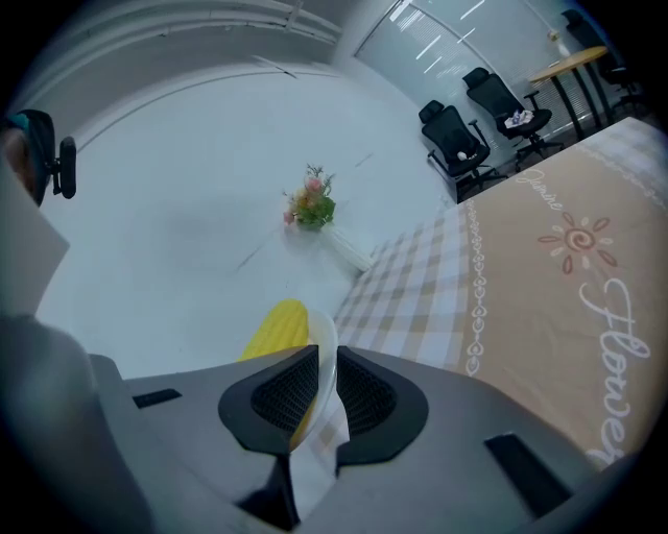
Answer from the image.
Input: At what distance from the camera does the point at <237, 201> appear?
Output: 429 millimeters.
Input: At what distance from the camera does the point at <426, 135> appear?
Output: 1363 millimeters.
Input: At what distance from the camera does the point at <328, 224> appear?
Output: 477 millimeters.
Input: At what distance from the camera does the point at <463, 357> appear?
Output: 134 millimeters.
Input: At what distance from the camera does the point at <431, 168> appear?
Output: 1326 millimeters.
